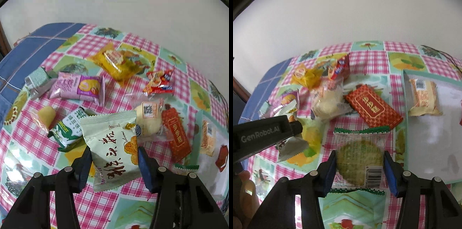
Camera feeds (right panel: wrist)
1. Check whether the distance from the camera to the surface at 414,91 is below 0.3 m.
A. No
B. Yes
B. Yes
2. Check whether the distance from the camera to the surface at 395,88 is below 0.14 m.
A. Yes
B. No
B. No
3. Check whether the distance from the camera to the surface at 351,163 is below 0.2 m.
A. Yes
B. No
A. Yes
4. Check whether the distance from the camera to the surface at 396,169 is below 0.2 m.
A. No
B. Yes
B. Yes
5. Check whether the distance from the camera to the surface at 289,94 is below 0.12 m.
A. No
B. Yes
A. No
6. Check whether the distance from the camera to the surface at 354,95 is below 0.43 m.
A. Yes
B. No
A. Yes
